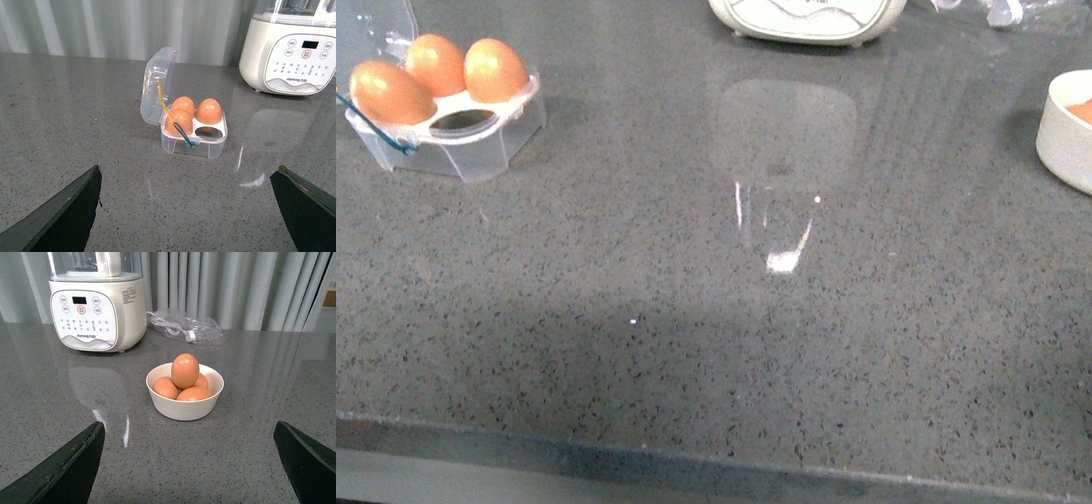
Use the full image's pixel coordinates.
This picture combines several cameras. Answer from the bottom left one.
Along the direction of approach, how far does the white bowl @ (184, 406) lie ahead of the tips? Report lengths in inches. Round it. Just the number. 6
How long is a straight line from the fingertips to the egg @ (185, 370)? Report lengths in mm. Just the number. 203
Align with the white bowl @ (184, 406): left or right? right
